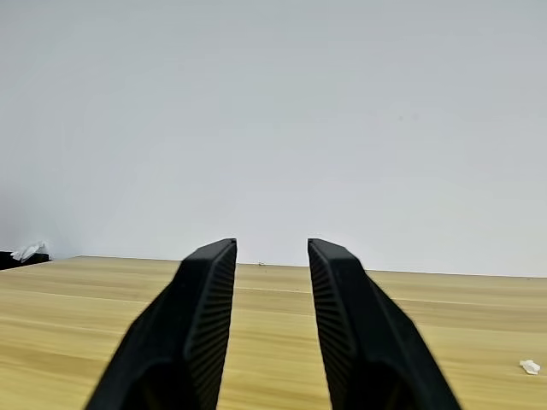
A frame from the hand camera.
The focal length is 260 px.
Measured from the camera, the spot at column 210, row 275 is 7 centimetres away.
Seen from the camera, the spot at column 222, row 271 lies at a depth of 8 centimetres.
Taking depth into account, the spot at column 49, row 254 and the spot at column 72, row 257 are 10 centimetres apart.
